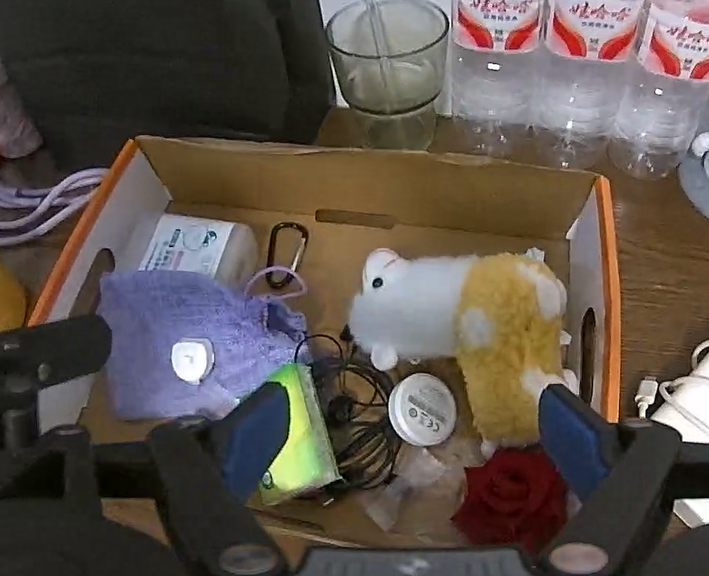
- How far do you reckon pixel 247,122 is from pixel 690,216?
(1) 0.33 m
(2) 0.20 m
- (1)
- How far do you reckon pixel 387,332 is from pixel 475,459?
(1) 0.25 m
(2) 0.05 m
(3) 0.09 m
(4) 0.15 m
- (3)
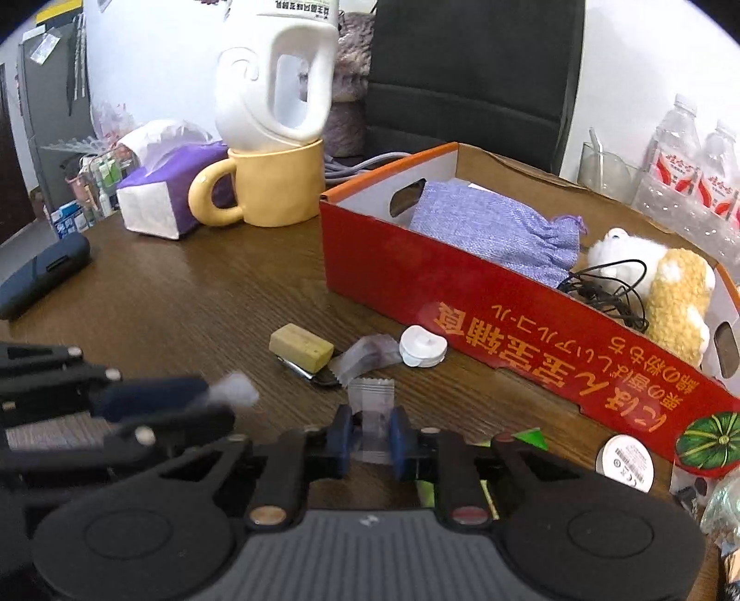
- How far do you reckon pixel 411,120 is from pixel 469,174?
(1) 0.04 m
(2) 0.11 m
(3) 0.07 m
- (2)
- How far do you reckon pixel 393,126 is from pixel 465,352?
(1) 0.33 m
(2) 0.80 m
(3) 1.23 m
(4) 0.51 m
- (1)
